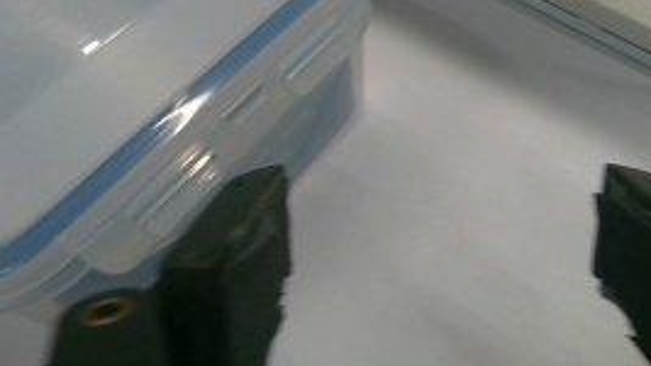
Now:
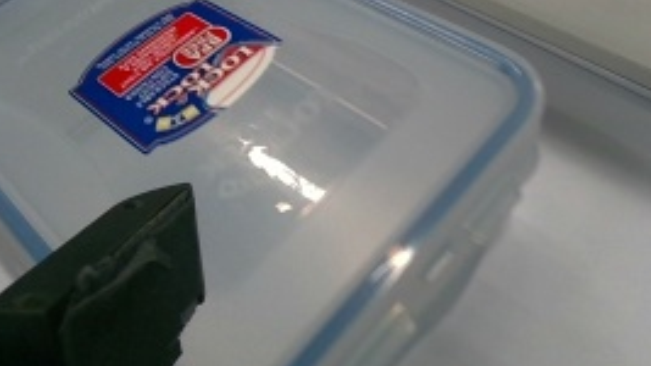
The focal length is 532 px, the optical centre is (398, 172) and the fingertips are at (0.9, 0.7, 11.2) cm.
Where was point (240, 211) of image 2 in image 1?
[7, 51]
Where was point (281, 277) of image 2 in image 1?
[50, 123]
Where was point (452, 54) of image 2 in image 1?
out of view
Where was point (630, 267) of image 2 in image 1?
[485, 155]
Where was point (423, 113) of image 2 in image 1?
out of view
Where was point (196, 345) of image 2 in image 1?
out of view
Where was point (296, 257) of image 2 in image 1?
[69, 103]
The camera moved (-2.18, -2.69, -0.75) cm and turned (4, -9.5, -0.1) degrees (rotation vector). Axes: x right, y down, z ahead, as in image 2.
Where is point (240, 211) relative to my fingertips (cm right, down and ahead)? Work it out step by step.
In image 1: (7, 51)
Lens distortion: small
Without the rotation = (7, 51) rotated by (-4, 9.5, 0.1) degrees = (133, 99)
Shift in y = 99 - 211 = -112 px
Pixels from centre = 99 - 172 = -73 px
Depth = (focal length · move down - pixels from centre · move ahead) / shift = (532 · (-2.69) - (-73) · (-0.75)) / (-112) = (-1431.08 - 54.75) / (-112) = -1485.83 / (-112) = 13.3 cm
Right of the camera = (x - centre x) · depth / focal length = (240 - 398) · 13.3 / 532 = -4.0 cm
Down from the camera = (y - centre y) · depth / focal length = (211 - 172) · 13.3 / 532 = 1.0 cm
Offset = (right, down, depth) - fingertips = (-4.0, 1.0, 13.3) - (0.9, 0.7, 11.2) = (-4.9, 0.3, 2.1) cm
Would the fingertips close on that exact spot? no
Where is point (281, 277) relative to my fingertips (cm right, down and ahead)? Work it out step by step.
In image 1: (50, 123)
Lens distortion: small
Without the rotation = (50, 123) rotated by (-4, 9.5, 0.1) degrees = (166, 162)
Shift in x = 166 - 281 = -115 px
Pixels from centre = 166 - 398 = -232 px
Depth = (focal length · move right - pixels from centre · move ahead) / shift = (532 · (-2.18) - (-232) · (-0.75)) / (-115) = (-1159.76 - 174) / (-115) = -1333.76 / (-115) = 11.6 cm
Right of the camera = (x - centre x) · depth / focal length = (281 - 398) · 11.6 / 532 = -2.6 cm
Down from the camera = (y - centre y) · depth / focal length = (277 - 172) · 11.6 / 532 = 2.3 cm
Offset = (right, down, depth) - fingertips = (-2.6, 2.3, 11.6) - (0.9, 0.7, 11.2) = (-3.5, 1.6, 0.4) cm
Would the fingertips close on that exact spot? maybe
